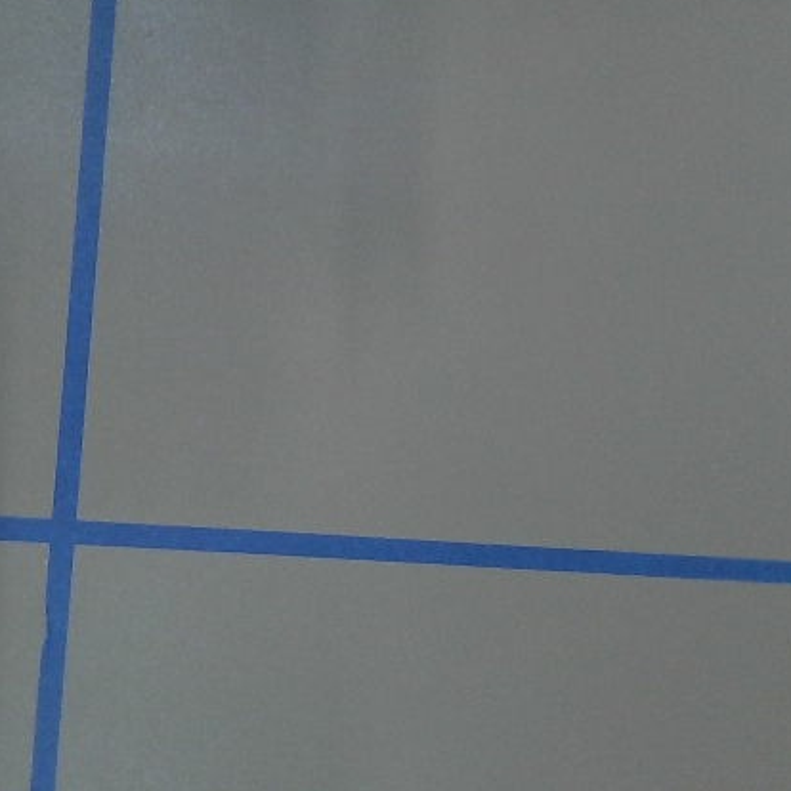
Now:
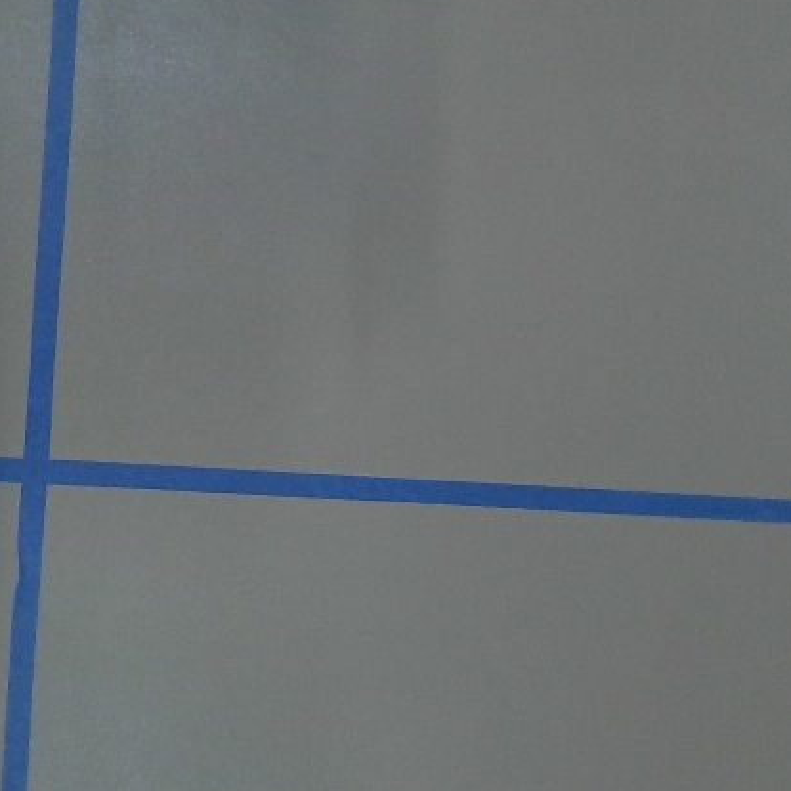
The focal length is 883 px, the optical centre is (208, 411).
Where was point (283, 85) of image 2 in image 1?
[306, 159]
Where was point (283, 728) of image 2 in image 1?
[301, 782]
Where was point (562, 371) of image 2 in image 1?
[571, 437]
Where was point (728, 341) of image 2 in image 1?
[730, 408]
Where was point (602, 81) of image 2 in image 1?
[611, 158]
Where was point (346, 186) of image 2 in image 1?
[366, 257]
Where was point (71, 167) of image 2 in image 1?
[101, 237]
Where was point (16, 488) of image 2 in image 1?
[44, 548]
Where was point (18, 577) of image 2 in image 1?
[45, 635]
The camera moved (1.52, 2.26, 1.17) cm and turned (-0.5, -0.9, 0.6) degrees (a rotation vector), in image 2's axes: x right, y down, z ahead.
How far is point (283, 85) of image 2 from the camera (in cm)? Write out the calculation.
Same point in image 1: (306, 159)
Lens distortion: small
Without the rotation = (306, 159) rotated by (0.5, 0.9, -0.6) degrees = (318, 149)
Shift in y = 149 − 85 = 64 px
Pixels from centre = 149 − 411 = -262 px
Depth = (focal length × move down − pixels from centre × move ahead) ÷ shift = (883 × 2.26 − (-262) × 1.17) ÷ 64 = (1995.58 − (-306.54)) ÷ 64 = 2302.12 ÷ 64 = 36.0 cm
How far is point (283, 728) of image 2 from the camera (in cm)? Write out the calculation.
Same point in image 1: (301, 782)
Lens distortion: small
Without the rotation = (301, 782) rotated by (0.5, 0.9, -0.6) degrees = (319, 773)
Shift in y = 773 − 728 = 45 px
Pixels from centre = 773 − 411 = 362 px
Depth = (focal length × move down − pixels from centre × move ahead) ÷ shift = (883 × 2.26 − 362 × 1.17) ÷ 45 = (1995.58 − 423.54) ÷ 45 = 1572.04 ÷ 45 = 34.9 cm
